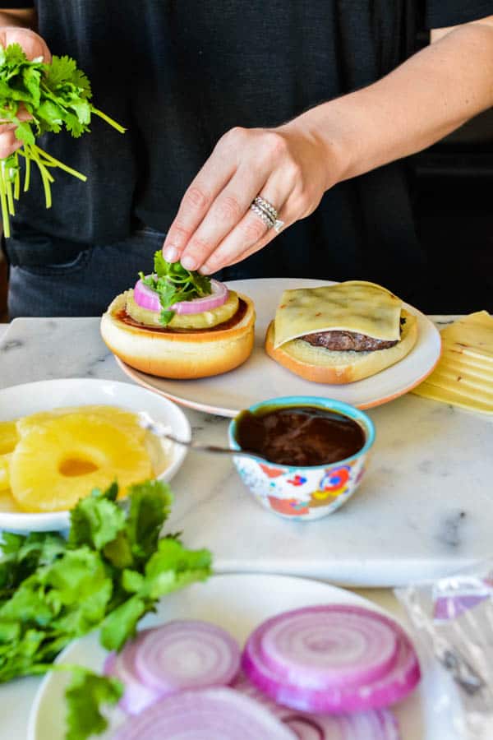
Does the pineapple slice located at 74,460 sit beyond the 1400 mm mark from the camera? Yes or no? no
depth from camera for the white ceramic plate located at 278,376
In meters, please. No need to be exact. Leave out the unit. 0.96
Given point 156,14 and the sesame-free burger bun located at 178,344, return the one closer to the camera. sesame-free burger bun located at 178,344
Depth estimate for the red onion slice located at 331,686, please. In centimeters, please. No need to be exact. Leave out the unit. 64
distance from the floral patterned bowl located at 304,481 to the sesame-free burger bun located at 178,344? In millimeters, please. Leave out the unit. 201
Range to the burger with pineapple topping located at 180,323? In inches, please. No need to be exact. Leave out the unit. 37
